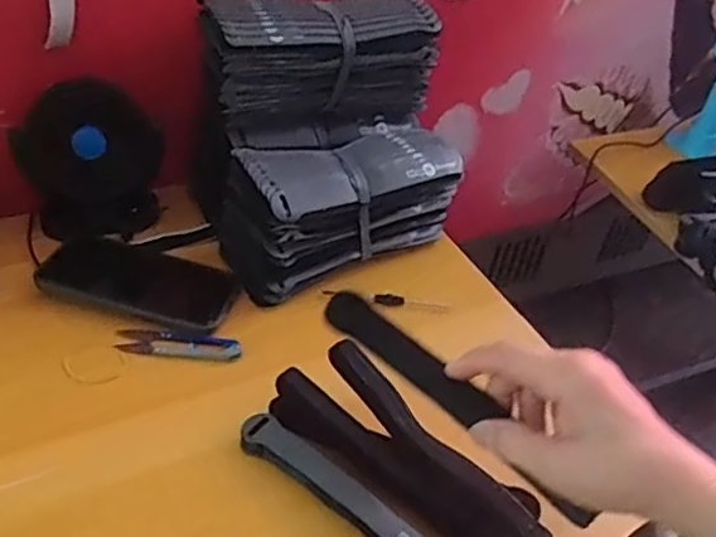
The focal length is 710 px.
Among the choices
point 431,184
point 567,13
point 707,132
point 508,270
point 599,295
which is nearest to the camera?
point 431,184

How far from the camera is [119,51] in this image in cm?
62.8

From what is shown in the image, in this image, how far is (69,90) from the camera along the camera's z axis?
60.2 cm

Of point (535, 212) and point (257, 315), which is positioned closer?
point (257, 315)

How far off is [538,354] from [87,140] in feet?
1.407

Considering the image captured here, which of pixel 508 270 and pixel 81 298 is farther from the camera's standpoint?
pixel 508 270

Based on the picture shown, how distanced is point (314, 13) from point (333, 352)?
30.2cm

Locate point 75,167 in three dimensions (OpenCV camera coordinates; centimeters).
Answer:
(-25.4, -9.1, 62.8)

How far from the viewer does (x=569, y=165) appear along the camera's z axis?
40.14 inches

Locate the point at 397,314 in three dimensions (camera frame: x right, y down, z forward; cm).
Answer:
(3.5, 4.1, 63.3)

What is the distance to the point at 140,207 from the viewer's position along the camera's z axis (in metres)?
0.685

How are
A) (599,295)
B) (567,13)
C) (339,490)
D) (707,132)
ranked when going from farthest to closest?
(599,295)
(707,132)
(567,13)
(339,490)

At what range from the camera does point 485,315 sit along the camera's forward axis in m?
0.639

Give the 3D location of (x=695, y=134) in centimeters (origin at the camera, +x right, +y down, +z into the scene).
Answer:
(45.4, -18.1, 97.8)

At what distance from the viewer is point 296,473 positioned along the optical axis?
481 millimetres

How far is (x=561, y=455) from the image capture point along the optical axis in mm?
375

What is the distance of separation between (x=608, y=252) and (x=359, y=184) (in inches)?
31.84

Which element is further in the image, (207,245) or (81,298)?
(207,245)

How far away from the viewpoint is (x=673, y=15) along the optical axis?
0.917 meters

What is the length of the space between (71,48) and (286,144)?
204 millimetres

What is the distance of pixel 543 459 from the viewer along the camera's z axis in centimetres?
38.0

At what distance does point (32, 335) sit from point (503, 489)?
0.383 metres

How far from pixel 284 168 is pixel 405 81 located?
146mm
